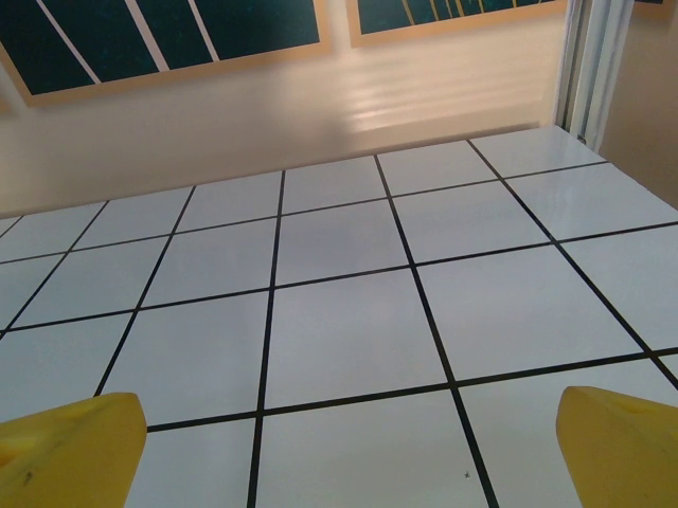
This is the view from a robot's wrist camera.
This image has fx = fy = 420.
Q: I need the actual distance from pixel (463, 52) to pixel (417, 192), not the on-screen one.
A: Pixel (417, 192) lies at a distance from pixel (463, 52) of about 180 millimetres.
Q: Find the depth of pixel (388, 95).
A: From the viewpoint of this photo, pixel (388, 95) is 455 millimetres away.
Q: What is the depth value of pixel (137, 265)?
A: Pixel (137, 265) sits 348 millimetres from the camera.
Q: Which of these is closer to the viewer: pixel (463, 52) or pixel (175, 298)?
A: Comparing how far pixel (463, 52) and pixel (175, 298) are from the camera, the nearer is pixel (175, 298).
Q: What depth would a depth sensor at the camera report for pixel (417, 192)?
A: The distance between the lens and pixel (417, 192) is 375 millimetres.
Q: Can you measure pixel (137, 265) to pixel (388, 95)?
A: Pixel (137, 265) and pixel (388, 95) sit about 308 millimetres from each other.
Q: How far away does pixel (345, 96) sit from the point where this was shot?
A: The depth of pixel (345, 96) is 453 millimetres.
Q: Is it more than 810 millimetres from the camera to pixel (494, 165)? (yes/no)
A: No
